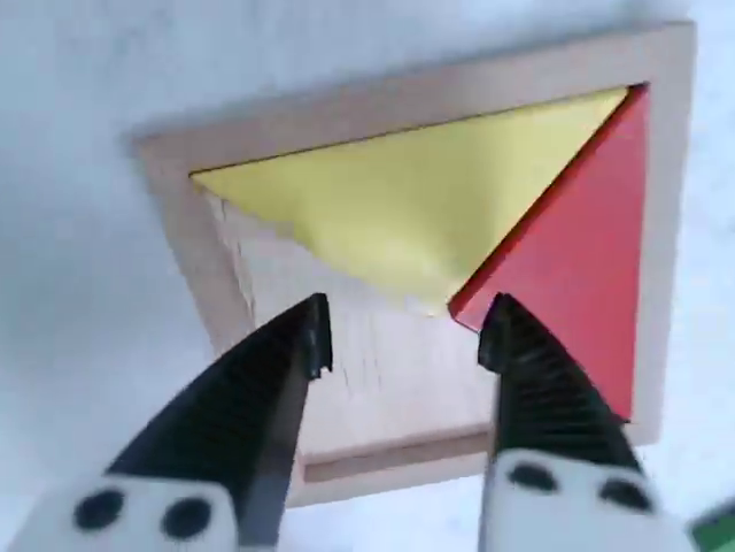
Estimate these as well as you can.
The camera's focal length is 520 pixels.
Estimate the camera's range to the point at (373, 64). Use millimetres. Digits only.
129

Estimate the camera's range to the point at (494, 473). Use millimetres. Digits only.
80

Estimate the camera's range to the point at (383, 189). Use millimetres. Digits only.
143

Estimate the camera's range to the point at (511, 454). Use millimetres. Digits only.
84

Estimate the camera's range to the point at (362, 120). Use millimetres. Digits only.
134

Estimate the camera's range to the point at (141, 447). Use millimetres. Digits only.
88

